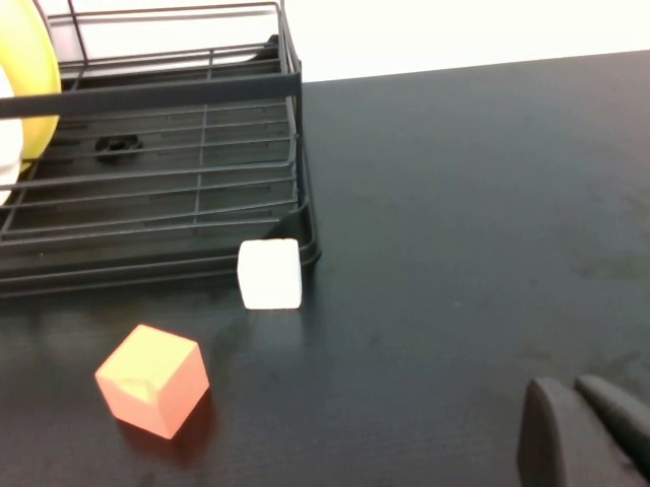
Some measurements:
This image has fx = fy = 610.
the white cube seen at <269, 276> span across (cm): 3
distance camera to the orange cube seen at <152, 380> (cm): 26
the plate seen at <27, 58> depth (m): 0.37
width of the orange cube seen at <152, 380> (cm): 4
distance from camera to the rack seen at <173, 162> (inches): 17
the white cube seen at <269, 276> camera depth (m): 0.32
